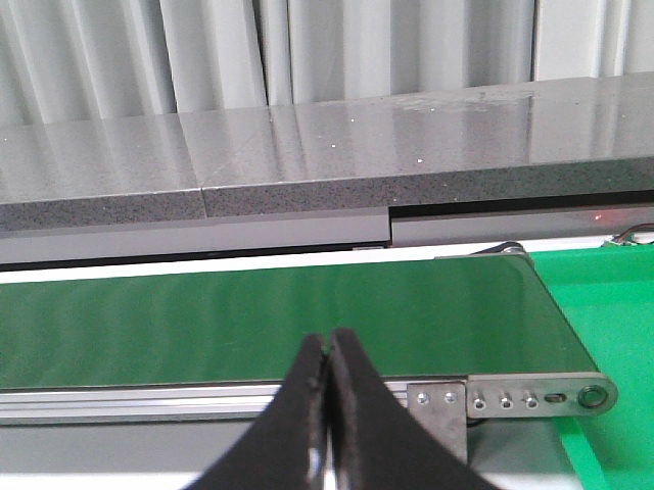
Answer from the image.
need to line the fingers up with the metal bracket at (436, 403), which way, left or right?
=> right
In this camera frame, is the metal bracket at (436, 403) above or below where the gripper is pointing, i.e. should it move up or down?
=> down
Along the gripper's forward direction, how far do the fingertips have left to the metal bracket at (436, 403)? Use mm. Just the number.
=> 145
